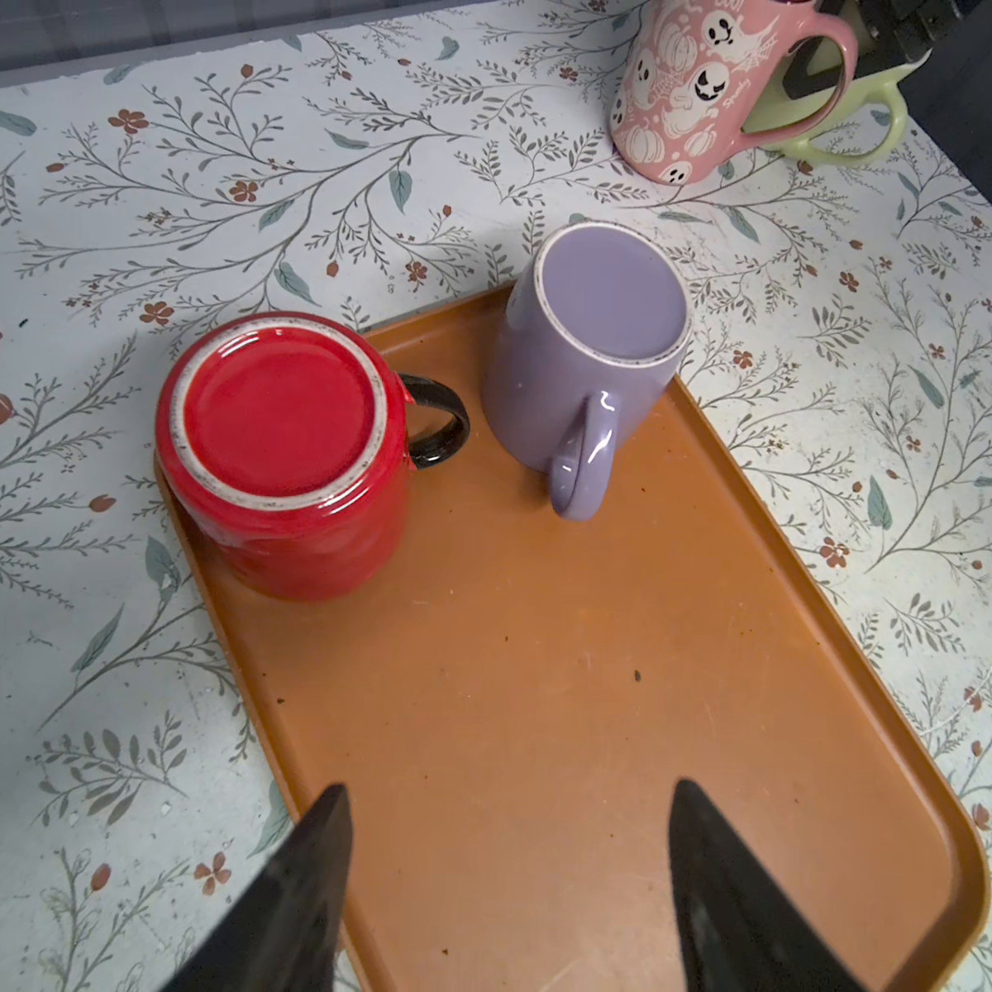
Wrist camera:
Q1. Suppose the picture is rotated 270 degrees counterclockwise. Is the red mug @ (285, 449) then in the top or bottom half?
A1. Top

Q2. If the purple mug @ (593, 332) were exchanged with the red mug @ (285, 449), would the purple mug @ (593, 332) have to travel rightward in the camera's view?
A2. No

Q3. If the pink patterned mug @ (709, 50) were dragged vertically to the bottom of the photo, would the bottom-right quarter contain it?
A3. Yes

